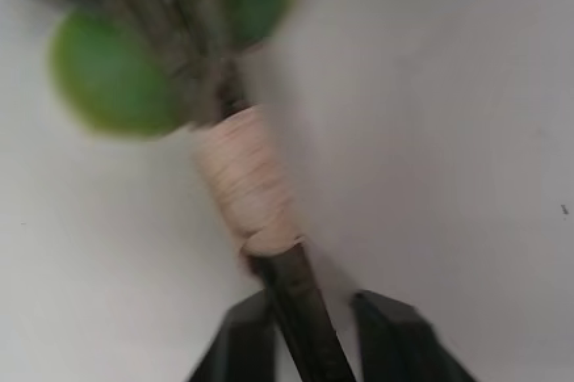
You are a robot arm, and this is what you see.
The estimated depth of the pale raffia wrap from the camera is four inches.
The span of the pale raffia wrap along its longest direction is one inch.
